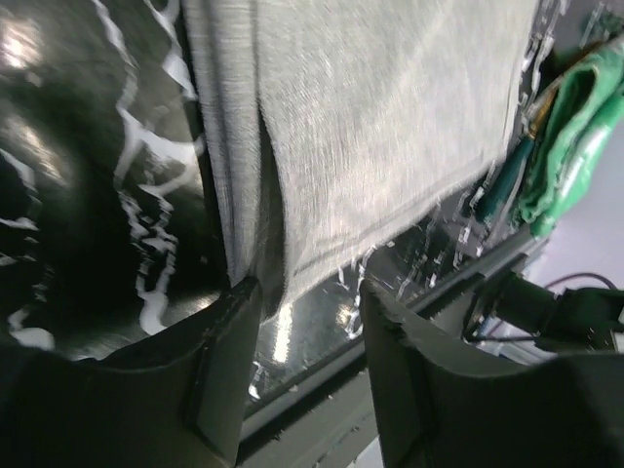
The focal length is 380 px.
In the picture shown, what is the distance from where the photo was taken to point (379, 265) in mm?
236

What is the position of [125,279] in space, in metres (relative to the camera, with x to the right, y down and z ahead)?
(-0.057, 0.013, 0.114)

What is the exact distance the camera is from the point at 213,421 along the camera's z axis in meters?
0.075

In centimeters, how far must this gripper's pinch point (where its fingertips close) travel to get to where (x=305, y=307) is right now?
4.7

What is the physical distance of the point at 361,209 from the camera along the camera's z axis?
0.606 feet

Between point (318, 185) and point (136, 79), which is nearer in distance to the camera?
point (136, 79)

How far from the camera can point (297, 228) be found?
0.500ft

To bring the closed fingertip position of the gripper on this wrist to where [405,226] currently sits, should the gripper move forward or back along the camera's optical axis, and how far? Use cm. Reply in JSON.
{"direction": "forward", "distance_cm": 9.1}

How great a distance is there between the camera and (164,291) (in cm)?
12.6

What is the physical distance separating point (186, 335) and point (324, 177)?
0.089 metres

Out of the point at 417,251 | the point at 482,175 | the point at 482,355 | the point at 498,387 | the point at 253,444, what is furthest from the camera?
the point at 482,175

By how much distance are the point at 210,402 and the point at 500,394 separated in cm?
5.4

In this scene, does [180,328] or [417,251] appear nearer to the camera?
[180,328]

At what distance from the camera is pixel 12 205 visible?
0.086 metres

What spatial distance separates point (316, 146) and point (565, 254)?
2.507 feet

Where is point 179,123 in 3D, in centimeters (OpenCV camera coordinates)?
(-3.8, -3.2, 10.7)

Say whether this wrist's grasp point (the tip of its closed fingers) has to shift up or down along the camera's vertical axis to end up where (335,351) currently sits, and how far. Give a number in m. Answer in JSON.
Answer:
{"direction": "down", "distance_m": 0.053}

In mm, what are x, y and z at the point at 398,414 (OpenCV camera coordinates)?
(16, 34, 73)

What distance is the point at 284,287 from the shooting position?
164mm

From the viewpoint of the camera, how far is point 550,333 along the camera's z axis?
45.1 cm

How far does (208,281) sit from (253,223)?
27mm

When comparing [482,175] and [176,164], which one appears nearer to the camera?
[176,164]

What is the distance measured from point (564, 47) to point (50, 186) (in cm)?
41.4

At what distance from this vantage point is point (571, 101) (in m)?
0.381

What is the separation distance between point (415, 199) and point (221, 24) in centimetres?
15.8

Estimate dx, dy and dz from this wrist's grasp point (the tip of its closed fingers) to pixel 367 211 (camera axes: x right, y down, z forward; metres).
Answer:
(0.029, -0.032, 0.041)

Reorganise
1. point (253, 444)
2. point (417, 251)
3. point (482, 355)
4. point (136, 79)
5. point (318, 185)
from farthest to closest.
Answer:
1. point (417, 251)
2. point (253, 444)
3. point (318, 185)
4. point (136, 79)
5. point (482, 355)
